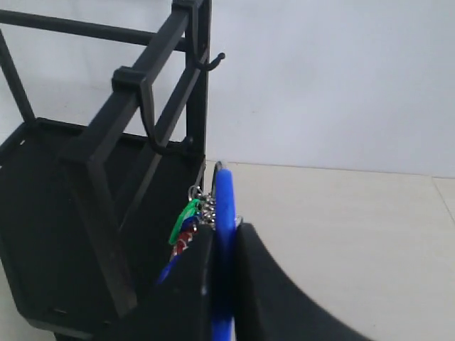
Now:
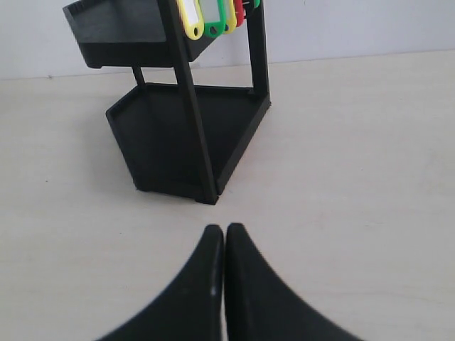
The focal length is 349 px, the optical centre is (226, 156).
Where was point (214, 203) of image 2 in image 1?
out of view
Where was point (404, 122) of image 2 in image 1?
[317, 276]
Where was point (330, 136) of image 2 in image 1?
hidden
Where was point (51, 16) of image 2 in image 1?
out of view
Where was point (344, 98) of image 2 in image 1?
[268, 232]
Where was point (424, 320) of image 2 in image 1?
out of view
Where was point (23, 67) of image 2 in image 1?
out of view
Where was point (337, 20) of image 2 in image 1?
[264, 139]
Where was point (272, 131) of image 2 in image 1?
hidden
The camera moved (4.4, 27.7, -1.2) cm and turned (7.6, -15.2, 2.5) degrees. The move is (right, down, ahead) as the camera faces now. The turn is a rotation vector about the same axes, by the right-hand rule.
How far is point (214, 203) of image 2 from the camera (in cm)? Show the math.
Same point in image 1: out of view, so can't triangulate
Depth by eye ≈ 38.0 cm
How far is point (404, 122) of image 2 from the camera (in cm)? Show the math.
Same point in image 1: (317, 276)
Lens distortion: small
With the camera's turn undone = (317, 276) rotated by (-7.6, 15.2, -2.5) degrees = (443, 342)
Shift in y = 342 - 122 = 220 px
Pixels from centre = 342 - 156 = 186 px
Depth = (focal length * move down - pixels from centre * move ahead) / shift = (349 * 27.7 - 186 * (-1.2)) / 220 = (9667.3 - (-223.2)) / 220 = 9890.5 / 220 = 45.0 cm
